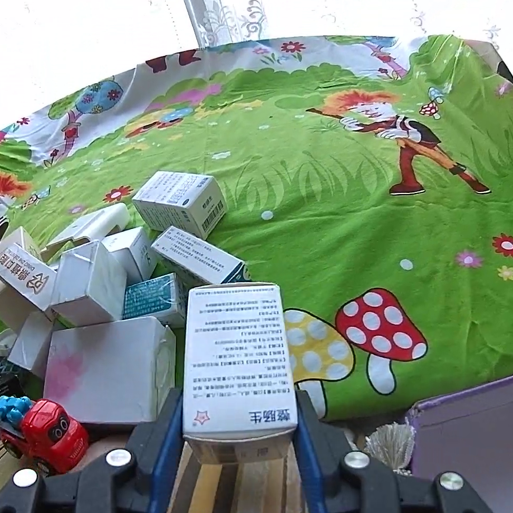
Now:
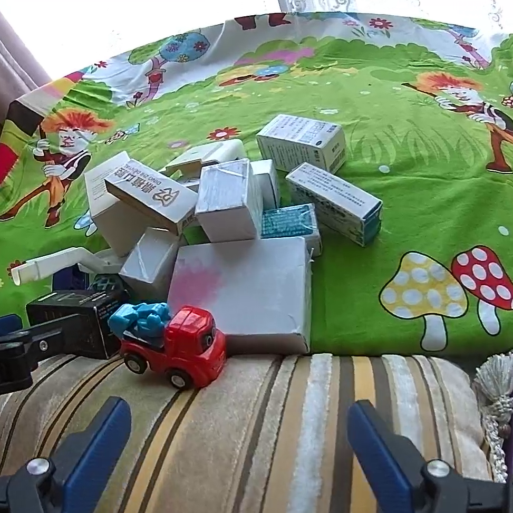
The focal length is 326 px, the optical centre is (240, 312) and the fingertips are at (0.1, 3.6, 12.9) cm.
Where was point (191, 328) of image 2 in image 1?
[39, 423]
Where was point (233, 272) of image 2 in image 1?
[92, 358]
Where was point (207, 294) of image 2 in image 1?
[73, 381]
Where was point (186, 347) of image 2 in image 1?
[39, 440]
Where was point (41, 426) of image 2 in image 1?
out of view
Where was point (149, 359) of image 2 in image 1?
[20, 447]
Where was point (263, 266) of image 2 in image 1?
[117, 351]
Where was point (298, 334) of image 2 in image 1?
[144, 422]
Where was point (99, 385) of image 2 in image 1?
out of view
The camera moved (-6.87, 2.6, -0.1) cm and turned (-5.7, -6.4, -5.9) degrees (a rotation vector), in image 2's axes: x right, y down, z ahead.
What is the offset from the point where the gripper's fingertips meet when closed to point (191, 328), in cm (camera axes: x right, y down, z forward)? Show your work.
Match in image 1: (39, 423)
Lens distortion: too large to triangulate
Estimated depth ≈ 15.5 cm
Right of the camera = (x - centre x) * depth / focal length = (191 - 240) * 15.5 / 326 = -2.3 cm
Down from the camera = (y - centre y) * depth / focal length = (328 - 312) * 15.5 / 326 = 0.8 cm
From the fingertips = (right, down, depth) - fingertips = (-2.3, 0.8, 15.5) - (0.1, 3.6, 12.9) = (-2.4, -2.8, 2.6) cm
Between the fingers? no
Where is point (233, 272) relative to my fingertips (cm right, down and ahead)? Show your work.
Match in image 1: (92, 358)
Lens distortion: too large to triangulate
Estimated depth ≈ 20.0 cm
Right of the camera = (x - centre x) * depth / focal length = (233 - 240) * 20.0 / 326 = -0.4 cm
Down from the camera = (y - centre y) * depth / focal length = (272 - 312) * 20.0 / 326 = -2.5 cm
From the fingertips = (right, down, depth) - fingertips = (-0.4, -2.5, 20.0) - (0.1, 3.6, 12.9) = (-0.5, -6.1, 7.1) cm
Between the fingers? no
